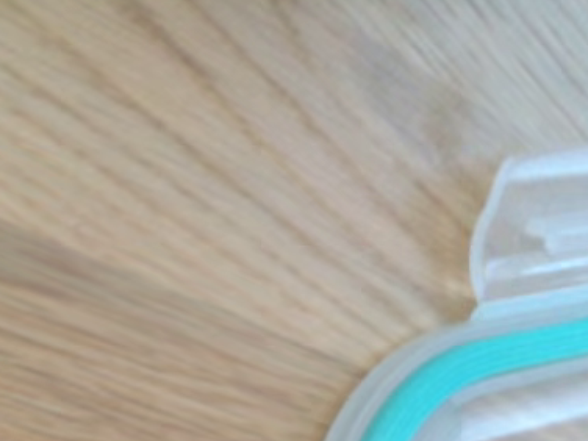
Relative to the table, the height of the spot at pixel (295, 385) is 0 millimeters.
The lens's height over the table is 121 millimeters.
